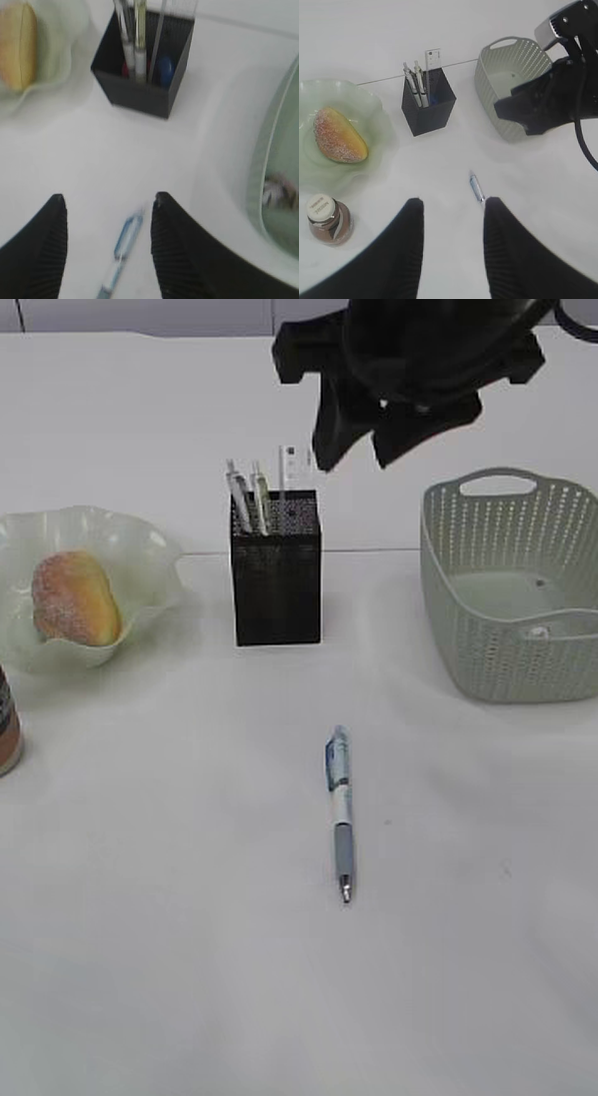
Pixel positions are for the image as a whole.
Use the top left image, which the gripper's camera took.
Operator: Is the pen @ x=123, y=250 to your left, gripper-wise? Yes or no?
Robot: No
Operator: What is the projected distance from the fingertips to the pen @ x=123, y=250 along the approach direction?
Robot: 14.7 cm
